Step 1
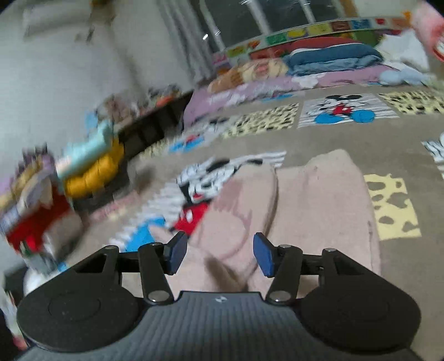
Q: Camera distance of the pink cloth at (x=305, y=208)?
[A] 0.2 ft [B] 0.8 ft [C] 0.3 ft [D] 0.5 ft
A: B
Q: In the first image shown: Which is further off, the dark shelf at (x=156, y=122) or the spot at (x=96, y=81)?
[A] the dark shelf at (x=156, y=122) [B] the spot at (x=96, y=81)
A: A
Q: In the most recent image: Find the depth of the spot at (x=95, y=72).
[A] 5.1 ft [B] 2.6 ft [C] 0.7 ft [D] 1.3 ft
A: A
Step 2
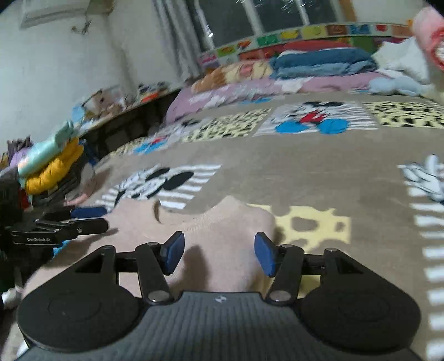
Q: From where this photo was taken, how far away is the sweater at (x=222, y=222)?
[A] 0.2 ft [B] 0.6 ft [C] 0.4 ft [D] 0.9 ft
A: B
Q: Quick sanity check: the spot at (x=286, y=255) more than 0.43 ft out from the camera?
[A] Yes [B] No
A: B
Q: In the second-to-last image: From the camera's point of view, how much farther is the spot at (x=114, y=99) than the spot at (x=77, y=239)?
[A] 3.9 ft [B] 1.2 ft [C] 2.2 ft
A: A
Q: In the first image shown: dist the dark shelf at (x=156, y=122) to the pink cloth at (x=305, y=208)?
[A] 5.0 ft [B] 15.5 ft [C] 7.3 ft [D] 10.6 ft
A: C
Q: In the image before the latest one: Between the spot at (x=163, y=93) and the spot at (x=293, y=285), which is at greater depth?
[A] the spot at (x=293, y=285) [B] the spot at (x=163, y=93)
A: B
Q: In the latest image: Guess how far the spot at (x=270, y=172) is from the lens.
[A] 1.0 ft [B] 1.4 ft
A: A
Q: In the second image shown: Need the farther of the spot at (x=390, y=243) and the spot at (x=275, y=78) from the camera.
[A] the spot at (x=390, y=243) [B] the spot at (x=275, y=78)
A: B
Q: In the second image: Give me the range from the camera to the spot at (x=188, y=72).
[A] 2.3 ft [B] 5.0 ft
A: B
